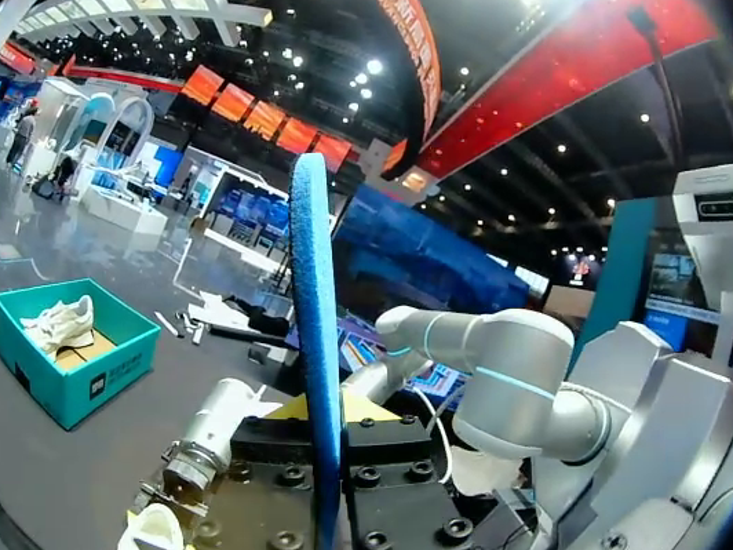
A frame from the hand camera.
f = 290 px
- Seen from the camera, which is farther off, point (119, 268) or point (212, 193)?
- Point (212, 193) is further away.
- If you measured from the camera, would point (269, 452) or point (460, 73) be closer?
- It's point (269, 452).
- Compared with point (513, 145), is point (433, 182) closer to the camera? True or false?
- False.
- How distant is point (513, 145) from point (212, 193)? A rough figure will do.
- My estimate is 23 ft.
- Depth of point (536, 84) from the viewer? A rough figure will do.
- It's roughly 10 ft from the lens.
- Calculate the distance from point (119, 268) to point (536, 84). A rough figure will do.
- That's roughly 20 ft.
